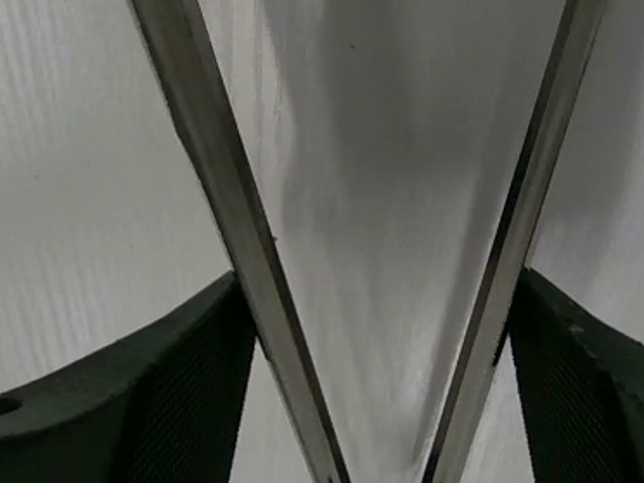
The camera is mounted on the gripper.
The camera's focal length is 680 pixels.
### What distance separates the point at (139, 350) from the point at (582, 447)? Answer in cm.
Roughly 6 cm in a straight line.

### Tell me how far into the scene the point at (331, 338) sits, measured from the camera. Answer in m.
0.18 m from the camera.

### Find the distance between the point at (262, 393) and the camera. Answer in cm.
It's 20 cm away.

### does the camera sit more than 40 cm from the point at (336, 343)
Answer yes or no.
No

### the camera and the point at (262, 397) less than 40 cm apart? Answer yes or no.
Yes

